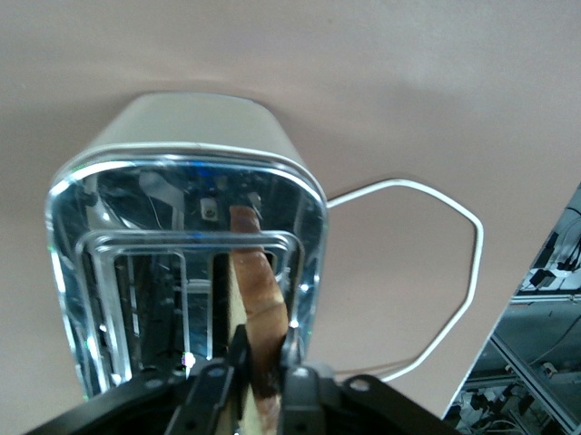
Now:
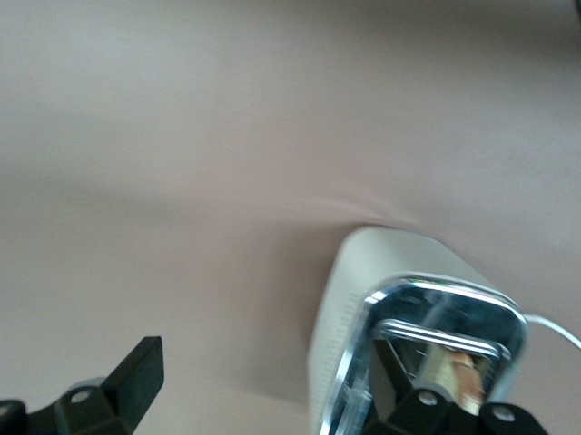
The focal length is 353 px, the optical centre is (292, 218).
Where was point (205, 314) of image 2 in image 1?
out of view
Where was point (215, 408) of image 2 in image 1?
[49, 361]
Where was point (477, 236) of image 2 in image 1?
[310, 86]
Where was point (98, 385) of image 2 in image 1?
on the gripper
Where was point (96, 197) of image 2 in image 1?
out of view
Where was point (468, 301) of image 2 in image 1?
[211, 176]
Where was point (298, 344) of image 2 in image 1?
hidden
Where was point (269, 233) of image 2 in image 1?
[4, 131]
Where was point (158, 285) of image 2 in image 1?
out of view
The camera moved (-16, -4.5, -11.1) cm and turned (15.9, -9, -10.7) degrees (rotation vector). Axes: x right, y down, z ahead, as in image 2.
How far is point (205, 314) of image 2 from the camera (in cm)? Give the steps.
Same point in image 1: out of view, so can't triangulate
Depth ≈ 49.8 cm
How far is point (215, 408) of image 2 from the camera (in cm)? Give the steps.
Same point in image 1: (49, 361)
Lens distortion: small
With the camera's turn undone = (49, 361) rotated by (-15.9, 9, 10.7) degrees = (65, 421)
Shift in x = 65 - 215 = -150 px
Pixels from centre = 65 - 292 = -227 px
Depth = (focal length × move right - pixels from centre × move ahead) / shift = (353 × (-16) - (-227) × (-11.1)) / (-150) = (-5648 - 2519.7) / (-150) = -8167.7 / (-150) = 54.5 cm
